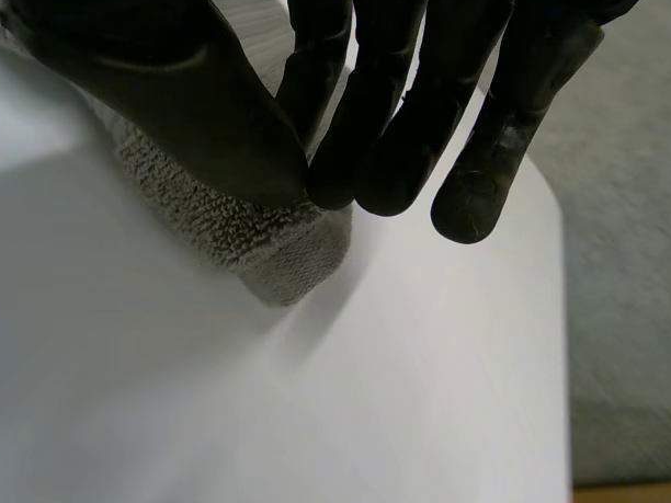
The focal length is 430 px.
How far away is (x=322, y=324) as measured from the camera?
7.61 inches

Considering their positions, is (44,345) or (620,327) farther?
(620,327)

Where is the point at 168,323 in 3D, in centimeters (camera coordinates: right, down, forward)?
(-5.6, 2.4, 14.4)

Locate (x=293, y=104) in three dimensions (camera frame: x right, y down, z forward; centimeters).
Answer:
(-1.3, -4.6, 13.6)

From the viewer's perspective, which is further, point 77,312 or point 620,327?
point 620,327

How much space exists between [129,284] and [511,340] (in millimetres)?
269

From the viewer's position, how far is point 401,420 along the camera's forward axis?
0.21 meters

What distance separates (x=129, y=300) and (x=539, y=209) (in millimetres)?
475

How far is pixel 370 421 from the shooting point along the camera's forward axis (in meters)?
0.20

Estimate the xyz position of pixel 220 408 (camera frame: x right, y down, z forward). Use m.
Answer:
(-0.040, 0.054, 0.149)

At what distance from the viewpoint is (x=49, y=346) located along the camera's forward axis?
0.391 feet

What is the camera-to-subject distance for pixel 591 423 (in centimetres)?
78.5

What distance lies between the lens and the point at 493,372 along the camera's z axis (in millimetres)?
287

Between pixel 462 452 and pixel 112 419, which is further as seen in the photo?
pixel 462 452

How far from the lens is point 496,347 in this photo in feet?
0.97

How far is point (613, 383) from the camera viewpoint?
72.4cm

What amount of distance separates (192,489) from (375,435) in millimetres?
89

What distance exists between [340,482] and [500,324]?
0.586ft

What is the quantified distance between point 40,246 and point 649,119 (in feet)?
2.07

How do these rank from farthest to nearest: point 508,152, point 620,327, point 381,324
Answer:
point 620,327 > point 381,324 > point 508,152

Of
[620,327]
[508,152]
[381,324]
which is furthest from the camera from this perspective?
[620,327]

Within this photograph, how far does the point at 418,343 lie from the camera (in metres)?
0.24

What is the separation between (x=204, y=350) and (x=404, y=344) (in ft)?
0.38
